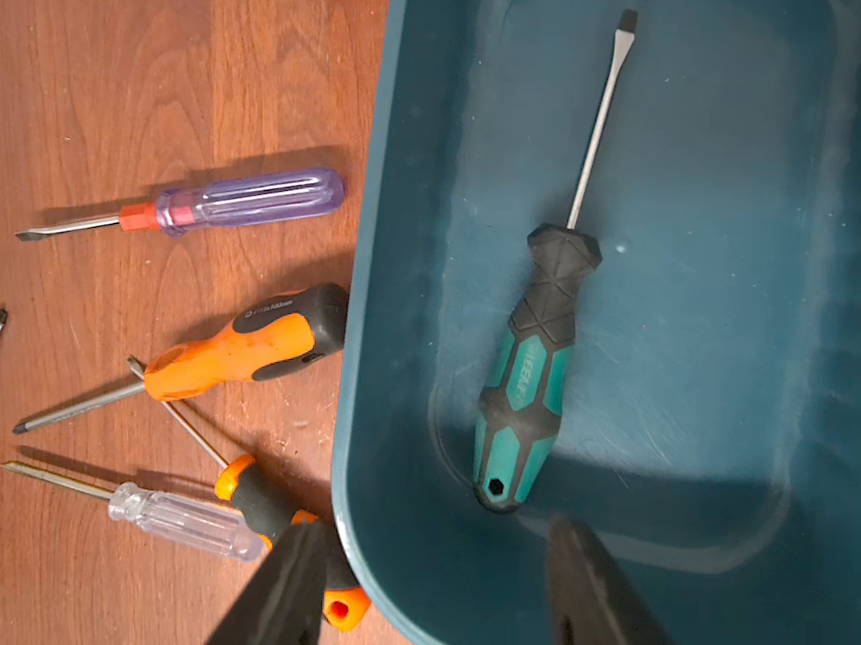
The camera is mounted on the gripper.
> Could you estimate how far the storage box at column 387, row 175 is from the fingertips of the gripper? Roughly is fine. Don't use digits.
Four inches.
